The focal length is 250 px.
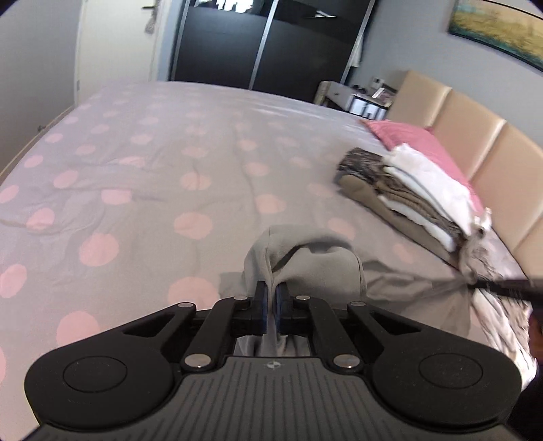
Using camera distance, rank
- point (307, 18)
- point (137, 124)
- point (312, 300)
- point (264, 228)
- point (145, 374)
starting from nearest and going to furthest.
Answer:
point (145, 374) < point (312, 300) < point (264, 228) < point (137, 124) < point (307, 18)

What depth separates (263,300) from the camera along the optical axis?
0.11m

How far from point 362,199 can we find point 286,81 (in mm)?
2024

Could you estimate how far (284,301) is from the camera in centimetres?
11.2

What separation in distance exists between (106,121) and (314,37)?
2.12 meters

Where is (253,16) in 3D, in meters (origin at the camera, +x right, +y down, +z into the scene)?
(-0.181, -1.872, 1.663)

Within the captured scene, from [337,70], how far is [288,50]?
55.3 cm

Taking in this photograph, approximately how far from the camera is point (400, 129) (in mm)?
1215

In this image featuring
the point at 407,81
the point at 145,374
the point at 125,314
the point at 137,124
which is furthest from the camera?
the point at 407,81

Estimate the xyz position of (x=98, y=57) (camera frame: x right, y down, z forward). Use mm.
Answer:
(-1567, -1527, 1473)

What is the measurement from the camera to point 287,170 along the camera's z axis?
0.73 meters

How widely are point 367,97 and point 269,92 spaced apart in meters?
0.96

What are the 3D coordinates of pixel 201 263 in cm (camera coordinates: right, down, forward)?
(-11.9, 5.8, 40.4)

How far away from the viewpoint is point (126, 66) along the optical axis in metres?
1.65

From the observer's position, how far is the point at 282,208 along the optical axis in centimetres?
57.7

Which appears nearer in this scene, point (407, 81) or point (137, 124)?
point (137, 124)

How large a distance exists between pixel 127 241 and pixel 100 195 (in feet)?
0.50

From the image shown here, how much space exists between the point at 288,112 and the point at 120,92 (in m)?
0.86

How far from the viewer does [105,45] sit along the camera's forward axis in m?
1.42

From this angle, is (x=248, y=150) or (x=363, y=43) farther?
(x=363, y=43)

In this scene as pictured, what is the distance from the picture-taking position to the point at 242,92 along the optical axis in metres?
1.28

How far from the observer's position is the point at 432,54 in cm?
129.8
